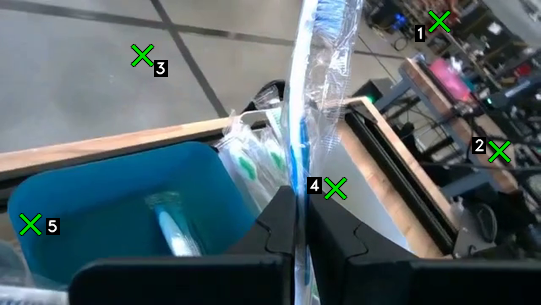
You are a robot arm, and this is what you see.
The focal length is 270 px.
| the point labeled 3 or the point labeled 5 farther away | the point labeled 3 |
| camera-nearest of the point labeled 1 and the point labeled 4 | the point labeled 4 |
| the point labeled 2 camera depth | 126.6 centimetres |
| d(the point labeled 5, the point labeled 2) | 163.7 centimetres |
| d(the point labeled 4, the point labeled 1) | 598.1 centimetres |
